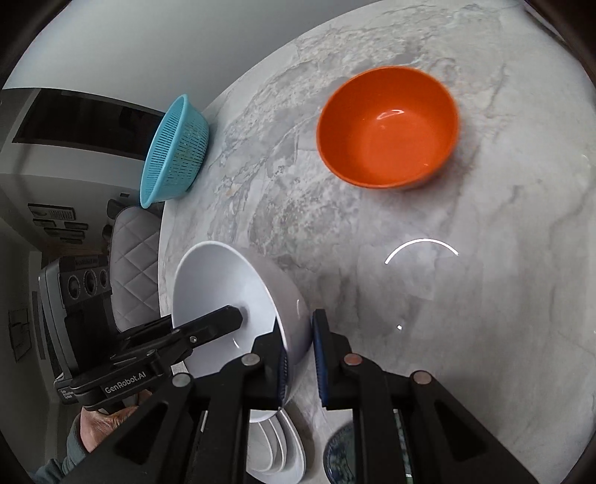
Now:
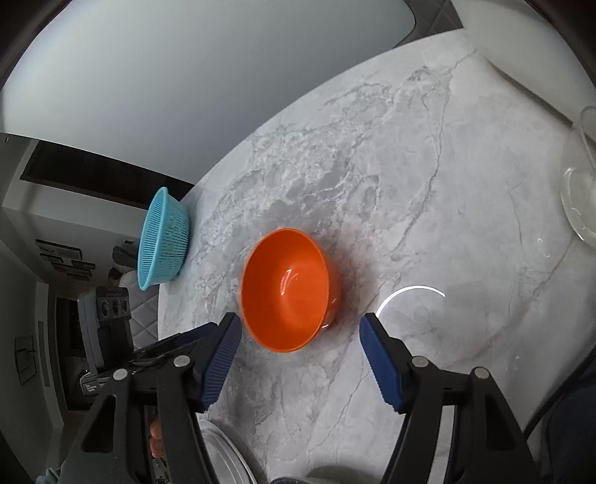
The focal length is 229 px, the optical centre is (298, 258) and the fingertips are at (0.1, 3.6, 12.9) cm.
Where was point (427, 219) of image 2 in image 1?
[507, 92]
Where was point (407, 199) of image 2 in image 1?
[486, 76]
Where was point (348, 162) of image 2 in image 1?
[421, 48]
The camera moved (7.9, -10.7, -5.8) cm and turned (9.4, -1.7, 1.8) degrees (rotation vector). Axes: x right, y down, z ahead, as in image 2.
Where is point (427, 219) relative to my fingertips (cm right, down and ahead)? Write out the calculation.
Match in image 1: (507, 92)
Lens distortion: too large to triangulate
Estimated depth: about 17.1 cm
Right of the camera: about 11.0 cm
Down from the camera: about -3.4 cm
From the fingertips = (right, down, depth) - fingertips = (11.0, -3.4, 17.1) - (0.1, 3.6, 12.9) = (10.9, -7.0, 4.2) cm
Between the fingers? no
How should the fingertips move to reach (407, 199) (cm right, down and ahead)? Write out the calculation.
Match in image 1: (486, 76)
Lens distortion: too large to triangulate
Estimated depth: about 18.5 cm
Right of the camera: about 9.8 cm
Down from the camera: about -5.3 cm
From the fingertips = (right, down, depth) - fingertips = (9.8, -5.3, 18.5) - (0.1, 3.6, 12.9) = (9.7, -8.9, 5.6) cm
Between the fingers? no
